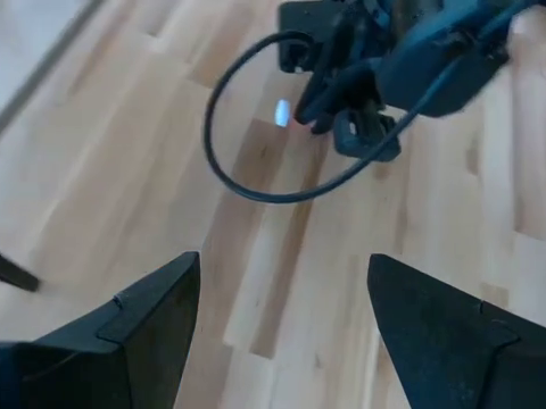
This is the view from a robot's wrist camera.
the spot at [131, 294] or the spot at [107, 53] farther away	the spot at [107, 53]
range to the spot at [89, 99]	14.7 inches
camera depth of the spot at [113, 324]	2.5 inches
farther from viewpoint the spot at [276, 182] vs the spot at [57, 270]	the spot at [276, 182]
